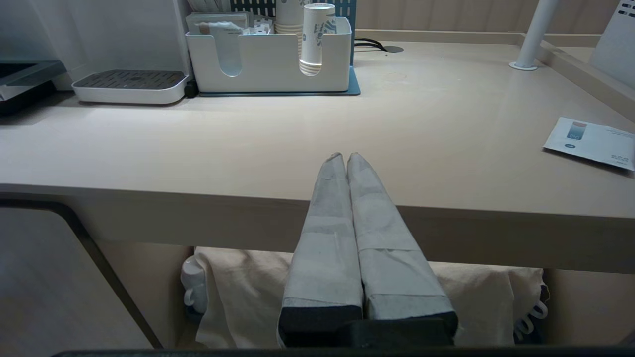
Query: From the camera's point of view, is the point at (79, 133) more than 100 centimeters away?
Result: no
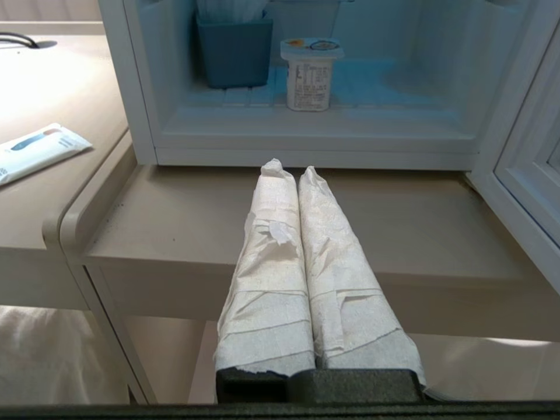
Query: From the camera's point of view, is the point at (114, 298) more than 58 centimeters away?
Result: no
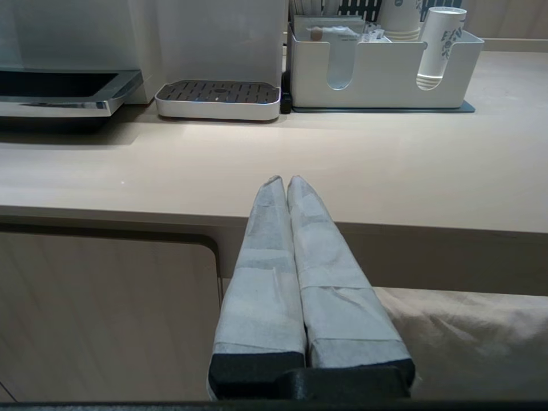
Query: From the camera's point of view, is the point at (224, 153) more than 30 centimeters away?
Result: yes
